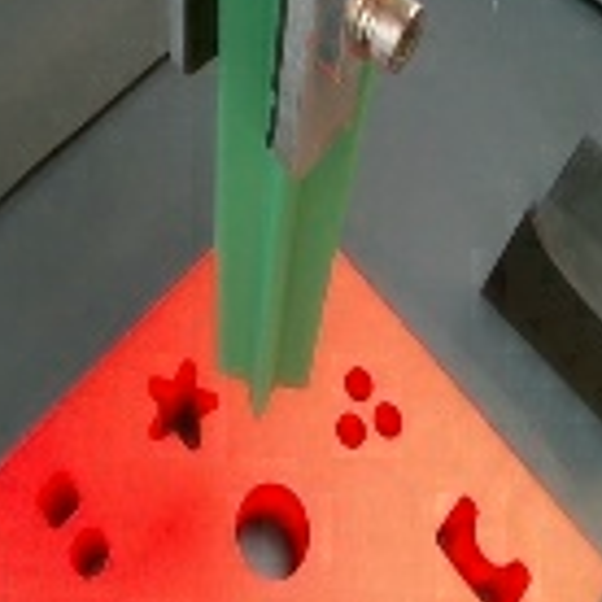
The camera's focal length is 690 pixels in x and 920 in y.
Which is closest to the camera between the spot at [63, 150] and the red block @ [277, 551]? It looks like the red block @ [277, 551] is nearer.
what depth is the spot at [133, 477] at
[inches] It's about 13.3 inches away.
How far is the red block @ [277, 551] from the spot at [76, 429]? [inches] Close to 4.6 inches.
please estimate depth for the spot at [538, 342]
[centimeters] Close to 44.3 centimeters.
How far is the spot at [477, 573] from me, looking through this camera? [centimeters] That's 36.0 centimeters.
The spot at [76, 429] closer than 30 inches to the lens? Yes.
